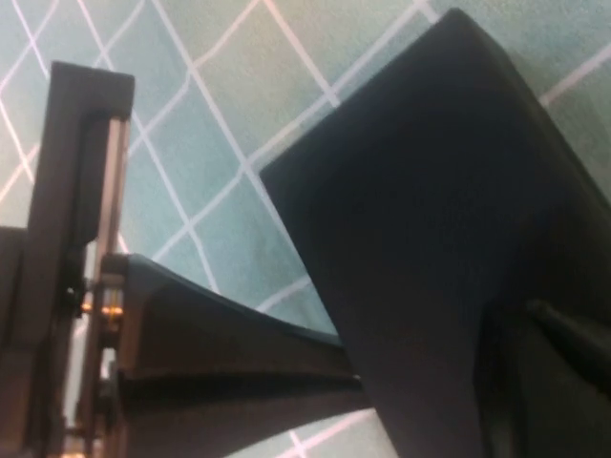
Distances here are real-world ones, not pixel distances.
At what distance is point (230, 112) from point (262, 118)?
0.64 inches

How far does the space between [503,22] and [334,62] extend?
56mm

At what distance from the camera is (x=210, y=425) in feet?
0.439

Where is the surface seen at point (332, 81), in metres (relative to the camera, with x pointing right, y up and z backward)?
(0.010, 0.054, -0.197)

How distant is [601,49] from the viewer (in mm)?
150

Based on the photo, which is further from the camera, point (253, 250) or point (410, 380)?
point (253, 250)

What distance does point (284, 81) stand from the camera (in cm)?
20.9

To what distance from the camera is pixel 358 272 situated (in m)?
0.158

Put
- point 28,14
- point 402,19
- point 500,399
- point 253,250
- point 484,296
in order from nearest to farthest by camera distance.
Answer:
point 500,399 → point 484,296 → point 402,19 → point 253,250 → point 28,14

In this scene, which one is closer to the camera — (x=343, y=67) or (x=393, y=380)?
(x=393, y=380)

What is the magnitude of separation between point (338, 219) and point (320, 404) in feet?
0.165

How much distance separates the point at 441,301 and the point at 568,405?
74 mm

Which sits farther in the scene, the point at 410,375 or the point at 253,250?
the point at 253,250

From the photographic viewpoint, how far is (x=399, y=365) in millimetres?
152

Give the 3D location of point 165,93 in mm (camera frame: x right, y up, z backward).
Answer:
(-58, 62, -245)

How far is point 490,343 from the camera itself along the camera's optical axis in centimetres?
11.2

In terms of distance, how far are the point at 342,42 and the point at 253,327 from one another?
0.104m

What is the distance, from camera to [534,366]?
8.5 cm

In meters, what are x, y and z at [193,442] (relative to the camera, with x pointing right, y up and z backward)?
(-0.025, -0.045, -0.132)

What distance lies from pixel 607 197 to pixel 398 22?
83mm

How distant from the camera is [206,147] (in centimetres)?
23.2

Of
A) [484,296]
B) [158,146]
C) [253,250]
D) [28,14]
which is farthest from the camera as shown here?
[28,14]

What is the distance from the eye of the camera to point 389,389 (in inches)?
6.05
